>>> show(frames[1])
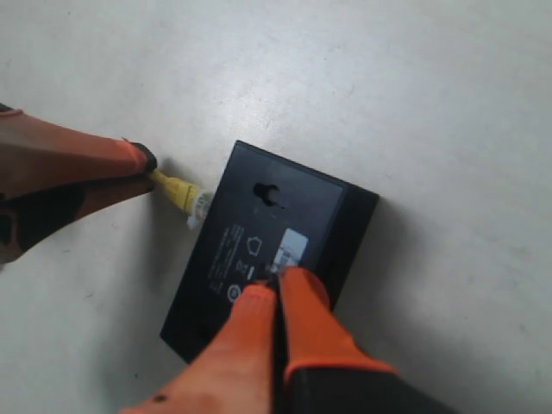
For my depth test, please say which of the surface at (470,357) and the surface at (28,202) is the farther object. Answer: surface at (28,202)
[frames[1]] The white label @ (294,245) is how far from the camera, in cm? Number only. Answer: 12.9
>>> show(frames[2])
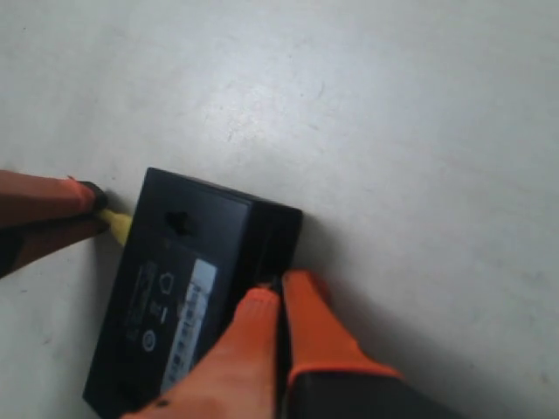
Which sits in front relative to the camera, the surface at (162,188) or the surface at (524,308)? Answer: surface at (524,308)
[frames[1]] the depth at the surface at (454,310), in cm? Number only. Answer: 13.5
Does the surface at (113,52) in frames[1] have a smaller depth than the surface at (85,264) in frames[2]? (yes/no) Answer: No
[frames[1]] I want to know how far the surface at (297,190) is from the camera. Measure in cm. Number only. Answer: 13.3
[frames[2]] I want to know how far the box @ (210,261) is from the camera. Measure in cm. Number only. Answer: 11.3
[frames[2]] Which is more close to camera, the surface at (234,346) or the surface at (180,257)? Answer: surface at (234,346)
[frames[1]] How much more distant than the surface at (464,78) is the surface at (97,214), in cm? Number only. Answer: 10.4
